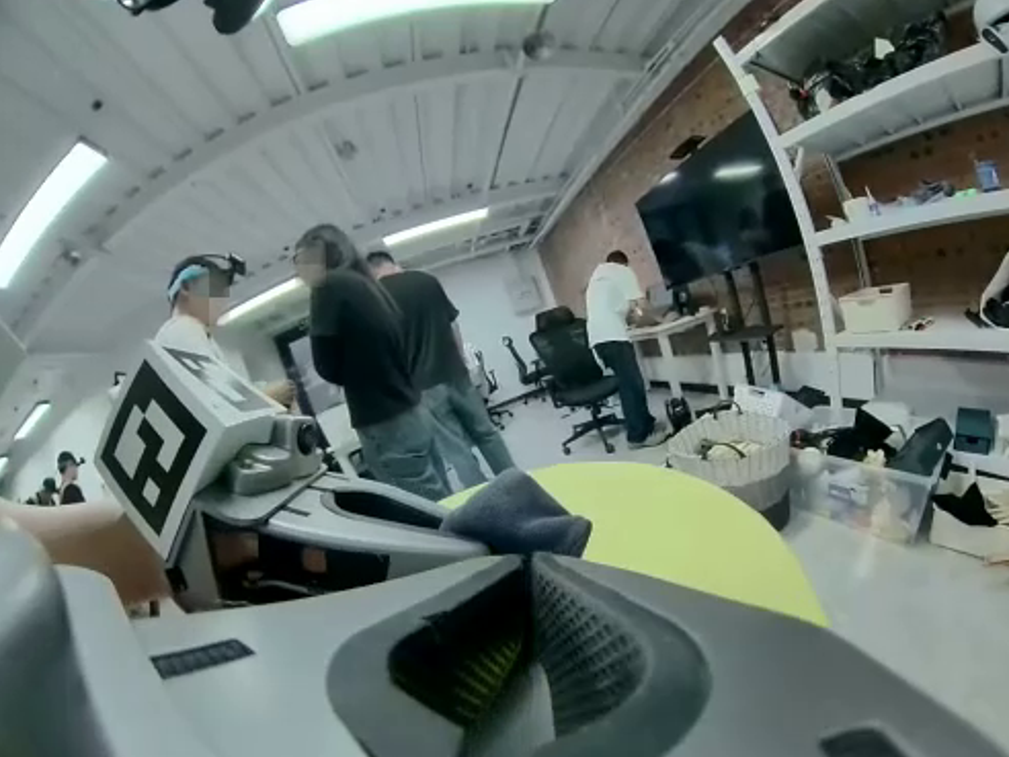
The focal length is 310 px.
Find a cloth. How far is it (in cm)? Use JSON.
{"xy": [515, 518], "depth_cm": 16.0}
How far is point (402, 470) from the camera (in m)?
0.99
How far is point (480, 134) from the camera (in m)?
2.39
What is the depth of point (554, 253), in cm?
492.4
